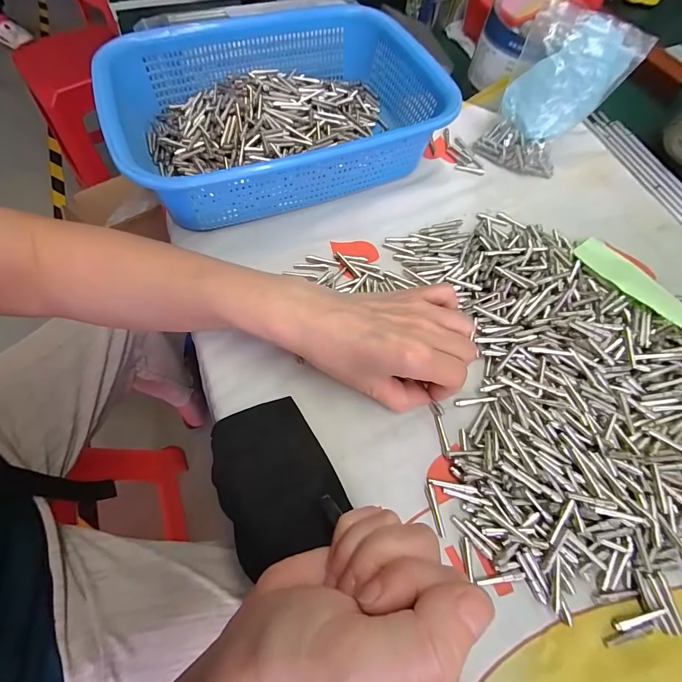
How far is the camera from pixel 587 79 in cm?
30.8

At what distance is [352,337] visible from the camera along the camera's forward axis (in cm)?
21.2

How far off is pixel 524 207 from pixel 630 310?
0.437ft

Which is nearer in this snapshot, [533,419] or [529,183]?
[533,419]

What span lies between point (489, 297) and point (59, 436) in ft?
1.73

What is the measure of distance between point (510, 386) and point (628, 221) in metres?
0.23

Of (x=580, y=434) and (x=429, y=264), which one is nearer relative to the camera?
(x=580, y=434)

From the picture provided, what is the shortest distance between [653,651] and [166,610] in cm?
40.6

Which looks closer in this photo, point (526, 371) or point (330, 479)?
point (330, 479)

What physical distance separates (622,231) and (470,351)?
0.781 ft

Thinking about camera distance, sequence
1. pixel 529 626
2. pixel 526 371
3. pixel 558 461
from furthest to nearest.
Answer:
1. pixel 526 371
2. pixel 558 461
3. pixel 529 626

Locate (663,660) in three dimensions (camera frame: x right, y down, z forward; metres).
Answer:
(0.173, 0.171, 0.208)

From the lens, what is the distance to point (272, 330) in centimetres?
21.8

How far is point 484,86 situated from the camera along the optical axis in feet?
1.23

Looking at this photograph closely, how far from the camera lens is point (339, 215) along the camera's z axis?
1.058 feet

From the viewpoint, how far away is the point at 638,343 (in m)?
0.27

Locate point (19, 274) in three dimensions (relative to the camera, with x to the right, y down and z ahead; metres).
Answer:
(-0.201, -0.043, 0.216)

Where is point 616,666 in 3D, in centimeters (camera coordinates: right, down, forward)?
(14.6, 17.3, 20.6)

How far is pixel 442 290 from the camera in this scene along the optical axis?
0.23 m

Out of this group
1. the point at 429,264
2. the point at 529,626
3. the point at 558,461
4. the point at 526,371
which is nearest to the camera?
the point at 529,626

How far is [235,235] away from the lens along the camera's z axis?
0.31 m

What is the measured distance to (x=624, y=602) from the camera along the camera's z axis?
0.22m

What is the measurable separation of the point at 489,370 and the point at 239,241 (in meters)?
0.23
